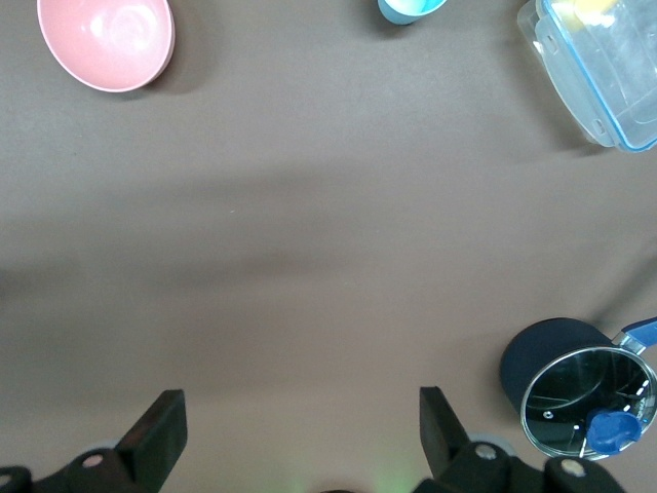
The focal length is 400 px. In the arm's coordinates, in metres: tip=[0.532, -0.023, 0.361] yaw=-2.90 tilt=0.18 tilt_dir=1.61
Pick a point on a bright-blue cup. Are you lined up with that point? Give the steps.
Bright-blue cup: at (404, 15)
Spot straight below the gripper: (329, 214)
Gap right in the image: about 0.082 m
Gap up in the image: about 0.215 m
Image right, in the arm's axes = (cos(yaw), sin(yaw)) = (cos(-2.90), sin(-2.90)) = (-0.971, -0.239)
Image up, in the arm's axes = (-sin(yaw), cos(yaw)) = (0.239, -0.971)
Move = gap right * image right + gap up * image up = 0.082 * (-0.971, -0.239) + 0.215 * (0.239, -0.971) = (-0.028, -0.228) m
New position = tip + move = (0.532, -0.023) + (-0.028, -0.228) = (0.504, -0.251) m
Distance to move = sqrt((-0.028)^2 + (-0.228)^2) = 0.230 m
Lined up (within 0.02 m)? 0.230 >= 0.02, so no
